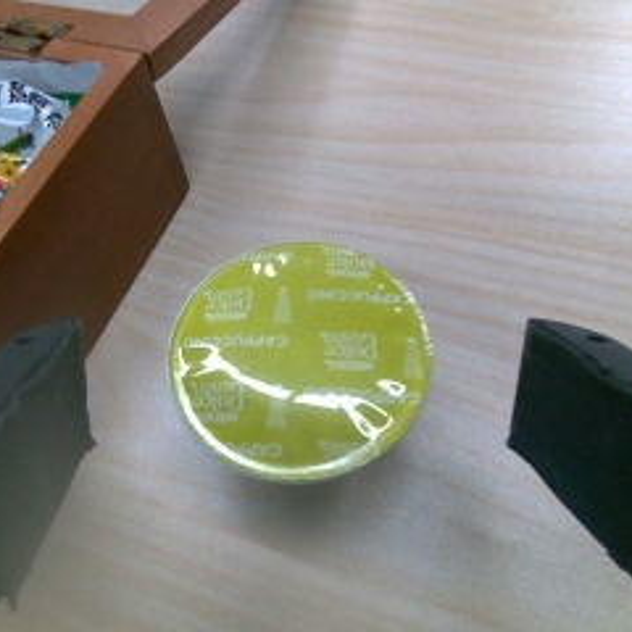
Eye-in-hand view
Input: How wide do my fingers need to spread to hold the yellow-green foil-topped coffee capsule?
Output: Approx. 2.0 in.
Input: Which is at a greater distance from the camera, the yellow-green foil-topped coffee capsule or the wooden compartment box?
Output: The wooden compartment box.
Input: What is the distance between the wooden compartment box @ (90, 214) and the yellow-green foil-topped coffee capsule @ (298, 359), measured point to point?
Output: Approx. 2.7 in.
